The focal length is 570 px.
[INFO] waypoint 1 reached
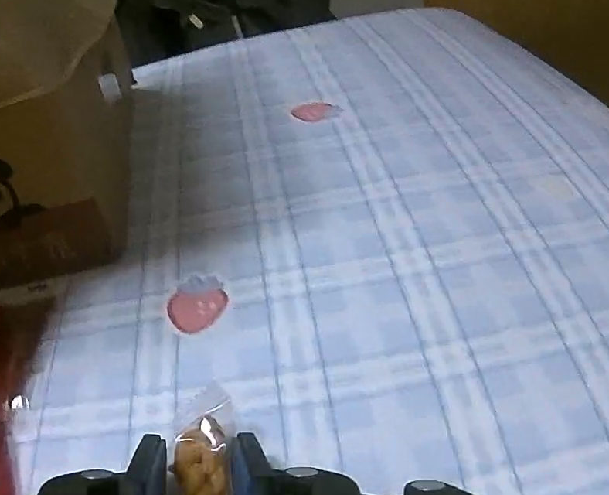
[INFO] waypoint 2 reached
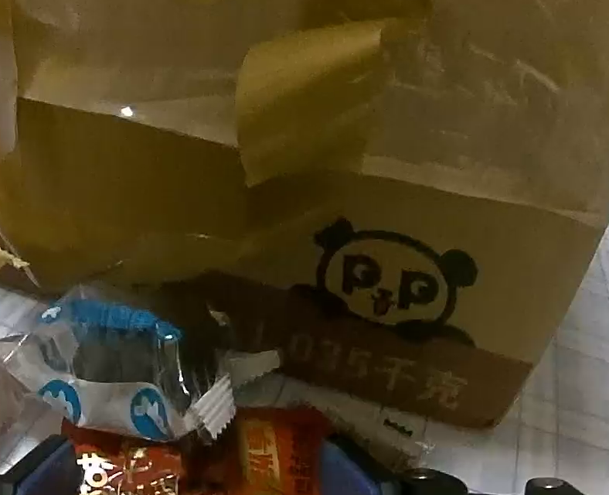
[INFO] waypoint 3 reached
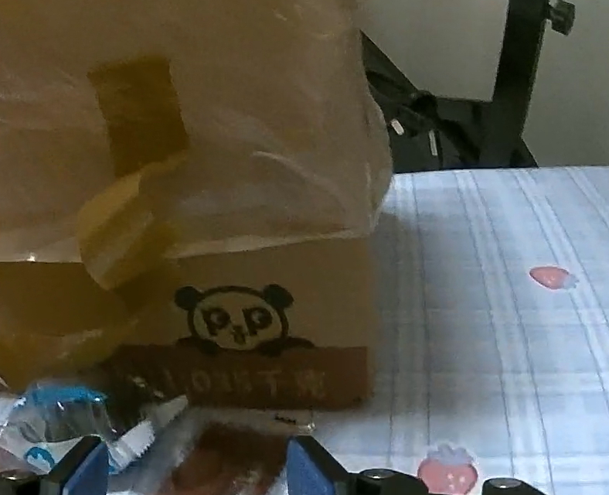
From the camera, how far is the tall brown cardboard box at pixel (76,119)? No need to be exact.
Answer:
Roughly 190 millimetres.
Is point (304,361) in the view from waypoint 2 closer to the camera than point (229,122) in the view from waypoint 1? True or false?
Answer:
True.
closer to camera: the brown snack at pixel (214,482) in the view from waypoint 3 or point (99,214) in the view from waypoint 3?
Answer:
Point (99,214) in the view from waypoint 3.
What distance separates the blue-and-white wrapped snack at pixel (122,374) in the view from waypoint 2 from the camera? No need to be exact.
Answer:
Roughly 145 millimetres.
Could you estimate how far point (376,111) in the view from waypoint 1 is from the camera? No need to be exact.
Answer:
Roughly 335 millimetres.
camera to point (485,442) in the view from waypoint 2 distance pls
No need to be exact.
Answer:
Roughly 188 millimetres.
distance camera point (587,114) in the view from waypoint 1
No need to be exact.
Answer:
Roughly 318 millimetres.
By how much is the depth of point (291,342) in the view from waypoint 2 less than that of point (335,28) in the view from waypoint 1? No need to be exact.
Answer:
276 millimetres.
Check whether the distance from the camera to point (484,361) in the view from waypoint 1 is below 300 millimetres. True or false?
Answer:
True.
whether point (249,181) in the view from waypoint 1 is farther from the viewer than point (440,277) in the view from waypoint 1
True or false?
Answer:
True.
